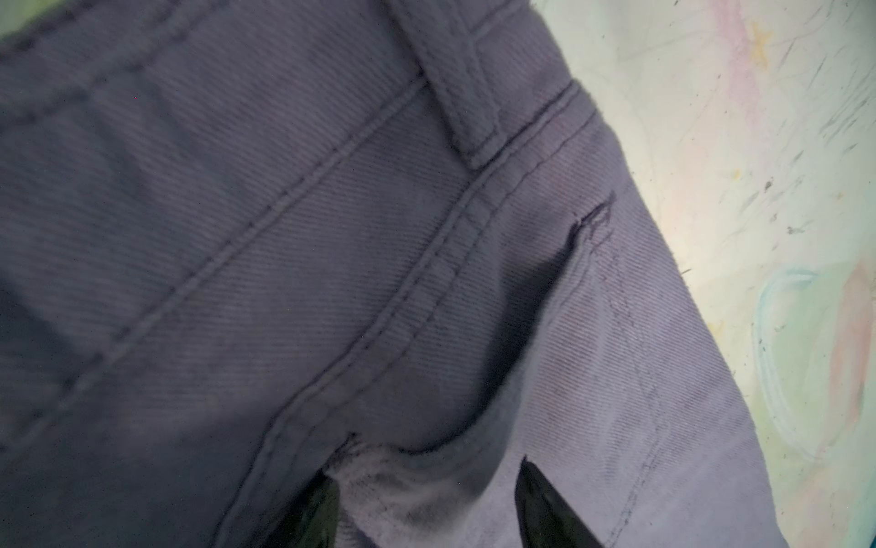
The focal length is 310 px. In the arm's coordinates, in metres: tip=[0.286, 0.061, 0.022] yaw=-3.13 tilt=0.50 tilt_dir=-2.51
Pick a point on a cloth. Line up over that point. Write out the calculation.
Cloth: pixel (336, 263)
Spot straight below the gripper: (426, 450)
Offset right in the image ~ -0.025 m
Offset up in the image ~ 0.058 m
Image right, in the arm's axes = (cos(yaw), sin(yaw)) = (cos(-3.13), sin(-3.13)) = (-1.000, -0.012)
Image up, in the arm's axes = (-sin(yaw), cos(yaw)) = (0.012, -1.000)
Move = offset right * image right + offset up * image up = -0.025 * (-1.000, -0.012) + 0.058 * (0.012, -1.000) = (0.026, -0.058) m
Goal = tip + move = (0.286, 0.061) + (0.026, -0.058) = (0.312, 0.003) m
Distance to move = sqrt(0.026**2 + (-0.058)**2) = 0.064 m
Lined up before the move (within 0.02 m)? 0.064 >= 0.02, so no
